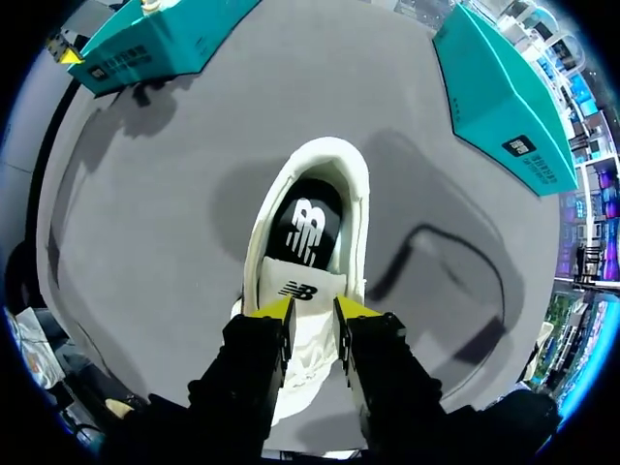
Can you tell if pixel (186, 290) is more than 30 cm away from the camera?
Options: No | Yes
No
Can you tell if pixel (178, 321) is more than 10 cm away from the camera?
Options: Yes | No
Yes
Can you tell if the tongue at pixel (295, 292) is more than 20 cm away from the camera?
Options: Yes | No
No
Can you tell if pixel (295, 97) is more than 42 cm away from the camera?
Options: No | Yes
No
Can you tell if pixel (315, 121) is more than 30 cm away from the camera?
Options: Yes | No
No
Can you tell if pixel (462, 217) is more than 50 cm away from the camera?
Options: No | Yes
No
